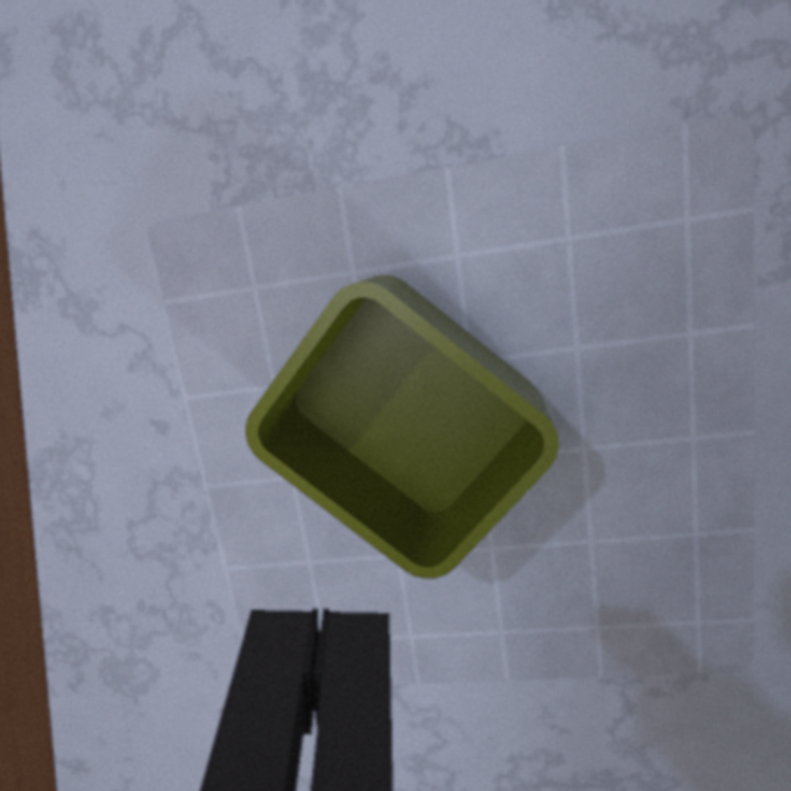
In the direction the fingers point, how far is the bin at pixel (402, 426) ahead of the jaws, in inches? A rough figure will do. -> 9 in.
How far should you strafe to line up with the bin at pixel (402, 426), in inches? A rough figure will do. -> Right: 1 in.
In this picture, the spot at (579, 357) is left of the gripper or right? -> Right.
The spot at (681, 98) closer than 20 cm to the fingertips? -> No.
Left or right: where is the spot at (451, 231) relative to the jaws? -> Right.
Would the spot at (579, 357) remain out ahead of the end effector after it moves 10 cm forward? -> Yes.
